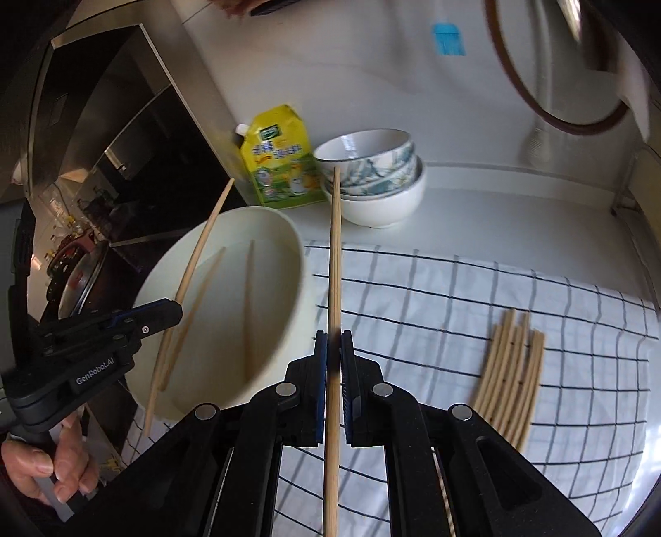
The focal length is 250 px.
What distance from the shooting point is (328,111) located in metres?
0.312

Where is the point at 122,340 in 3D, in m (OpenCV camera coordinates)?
(-0.113, 0.032, 0.100)

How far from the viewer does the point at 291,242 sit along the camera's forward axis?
12.38 inches

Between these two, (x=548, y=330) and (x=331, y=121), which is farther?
(x=331, y=121)

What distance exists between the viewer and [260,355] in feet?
0.831

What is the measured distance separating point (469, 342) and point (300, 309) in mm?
166

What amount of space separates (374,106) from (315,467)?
1.426 feet

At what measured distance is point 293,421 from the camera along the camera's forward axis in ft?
0.232

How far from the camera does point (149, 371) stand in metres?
0.267

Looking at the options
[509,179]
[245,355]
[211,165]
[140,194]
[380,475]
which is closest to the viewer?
[380,475]

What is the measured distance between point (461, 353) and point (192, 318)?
0.336 meters

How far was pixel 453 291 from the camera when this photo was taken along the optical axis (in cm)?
25.0

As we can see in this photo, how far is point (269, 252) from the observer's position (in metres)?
0.338

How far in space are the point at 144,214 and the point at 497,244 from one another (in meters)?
0.749

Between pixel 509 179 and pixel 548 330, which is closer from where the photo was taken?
pixel 548 330

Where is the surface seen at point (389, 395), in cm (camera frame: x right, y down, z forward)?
(1.9, 3.7, 7.5)

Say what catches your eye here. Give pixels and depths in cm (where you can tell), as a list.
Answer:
- bowl (289,248)
- checked cloth (455,297): 24.8 cm

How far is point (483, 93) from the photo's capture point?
0.216 m
